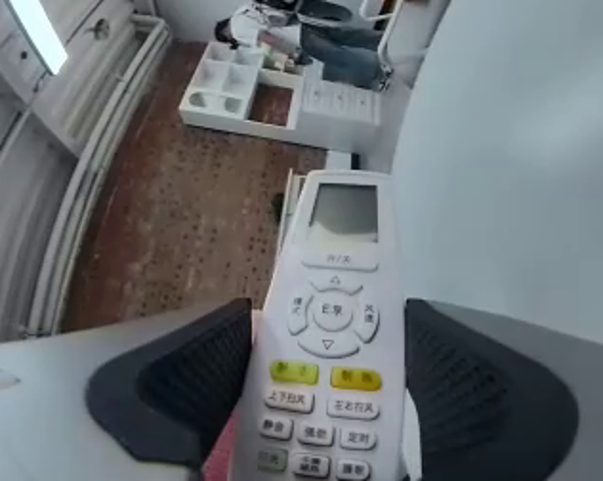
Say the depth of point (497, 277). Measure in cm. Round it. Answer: roughly 16 cm
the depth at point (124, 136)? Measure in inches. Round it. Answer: roughly 106 in
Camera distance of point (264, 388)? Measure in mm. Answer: roughly 98 mm
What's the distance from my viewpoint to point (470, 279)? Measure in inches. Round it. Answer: roughly 7 in
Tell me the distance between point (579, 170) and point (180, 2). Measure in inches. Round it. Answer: roughly 153 in
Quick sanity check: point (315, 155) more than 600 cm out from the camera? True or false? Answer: false
